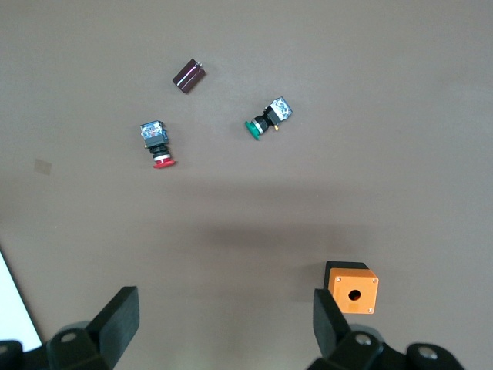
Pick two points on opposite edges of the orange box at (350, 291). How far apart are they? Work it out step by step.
Real size: about 8.9 cm
Opposite edges: (349, 312), (353, 263)
Size in the image = sqrt((353 - 349)^2 + (312 - 263)^2) = 49 px
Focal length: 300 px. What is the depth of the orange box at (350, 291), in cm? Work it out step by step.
Depth = focal length * real size / size in the image = 300 * 8.9 / 49 = 54.5 cm
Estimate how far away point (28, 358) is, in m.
0.10
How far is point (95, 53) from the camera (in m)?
0.51
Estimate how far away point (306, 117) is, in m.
0.53
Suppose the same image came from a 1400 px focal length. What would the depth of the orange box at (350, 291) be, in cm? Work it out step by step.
Depth = focal length * real size / size in the image = 1400 * 8.9 / 49 = 254.3 cm
